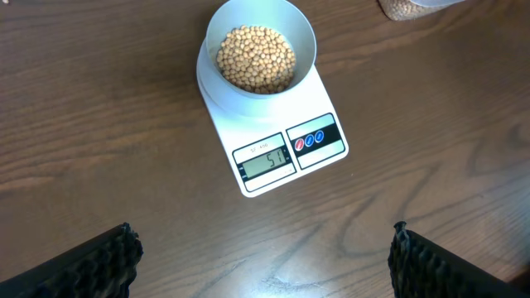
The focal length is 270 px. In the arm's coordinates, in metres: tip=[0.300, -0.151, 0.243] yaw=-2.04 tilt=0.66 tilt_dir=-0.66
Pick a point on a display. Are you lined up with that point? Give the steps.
Display: pixel (269, 161)
Spot straight below the gripper: (236, 213)
Gap right in the image ≈ 0.038 m
Gap up in the image ≈ 0.064 m
Image right, in the arm's axes = (cos(yaw), sin(yaw)) = (cos(-2.04), sin(-2.04)) = (-0.452, -0.892)
Image up, in the arm's axes = (-sin(yaw), cos(yaw)) = (0.892, -0.452)
Move = gap right × image right + gap up × image up = 0.038 × (-0.452, -0.892) + 0.064 × (0.892, -0.452) = (0.040, -0.063) m
Target = tip + move = (0.300, -0.151) + (0.040, -0.063) = (0.340, -0.214) m
Length of the move = √(0.040² + (-0.063)²) = 0.075 m
Lined up (within 0.02 m)? 0.075 ≥ 0.02, so no
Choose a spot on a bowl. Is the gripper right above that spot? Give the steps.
Bowl: pixel (275, 15)
Spot straight below the gripper: (236, 213)
Gap right in the image ≈ 0.035 m
Gap up in the image ≈ 0.231 m
Image right, in the arm's axes = (cos(yaw), sin(yaw)) = (cos(-2.04), sin(-2.04)) = (-0.452, -0.892)
Image up, in the arm's axes = (-sin(yaw), cos(yaw)) = (0.892, -0.452)
Move = gap right × image right + gap up × image up = 0.035 × (-0.452, -0.892) + 0.231 × (0.892, -0.452) = (0.190, -0.136) m
Target = tip + move = (0.300, -0.151) + (0.190, -0.136) = (0.490, -0.287) m
Length of the move = √(0.190² + (-0.136)²) = 0.234 m
Lined up (within 0.02 m)? 0.234 ≥ 0.02, so no
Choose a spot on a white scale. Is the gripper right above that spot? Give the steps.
White scale: pixel (280, 132)
Spot straight below the gripper: (236, 213)
Gap right in the image ≈ 0.050 m
Gap up in the image ≈ 0.100 m
Image right, in the arm's axes = (cos(yaw), sin(yaw)) = (cos(-2.04), sin(-2.04)) = (-0.452, -0.892)
Image up, in the arm's axes = (-sin(yaw), cos(yaw)) = (0.892, -0.452)
Move = gap right × image right + gap up × image up = 0.050 × (-0.452, -0.892) + 0.100 × (0.892, -0.452) = (0.067, -0.090) m
Target = tip + move = (0.300, -0.151) + (0.067, -0.090) = (0.367, -0.241) m
Length of the move = √(0.067² + (-0.090)²) = 0.112 m
Lined up (within 0.02 m)? 0.112 ≥ 0.02, so no
